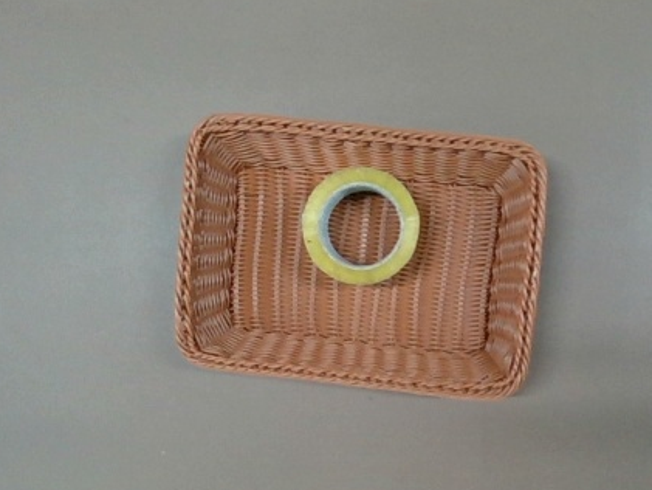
Q1. The tape: how wide? Use centimeters. Digits only.
A1. 11

Q2. From end to end, how long is the brown basket? Use centimeters. Digits only.
A2. 35

Q3. Is the brown basket small enough across to fit a 10 cm opening?
A3. Nope

Q4. the depth at the brown basket? Use centimeters. Digits only.
A4. 63

Q5. Estimate the distance between the camera and the tape. Use centimeters. Digits only.
A5. 58

